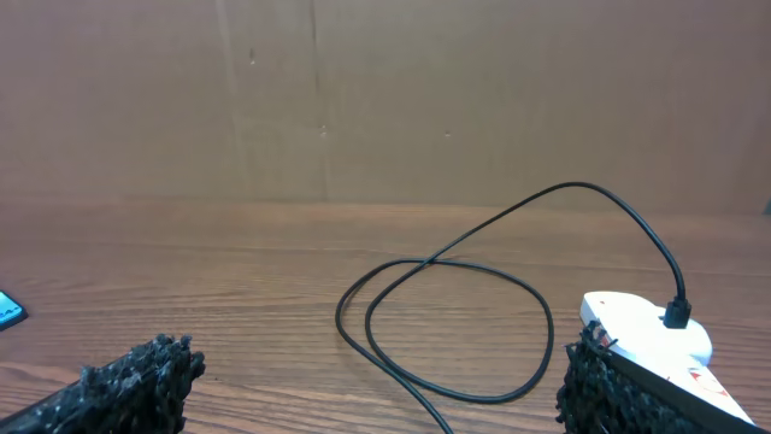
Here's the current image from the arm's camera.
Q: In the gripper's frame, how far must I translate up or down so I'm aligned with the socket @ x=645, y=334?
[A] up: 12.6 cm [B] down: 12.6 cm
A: B
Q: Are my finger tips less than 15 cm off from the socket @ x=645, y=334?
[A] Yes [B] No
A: B
